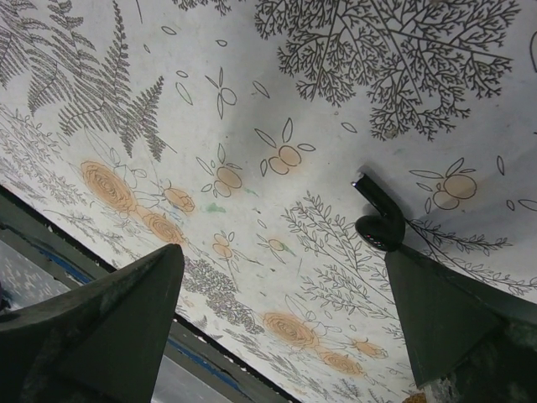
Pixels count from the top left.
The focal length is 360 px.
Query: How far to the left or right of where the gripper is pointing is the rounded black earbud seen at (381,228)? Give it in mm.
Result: 37 mm to the right.
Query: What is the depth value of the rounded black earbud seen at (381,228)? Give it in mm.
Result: 139 mm.
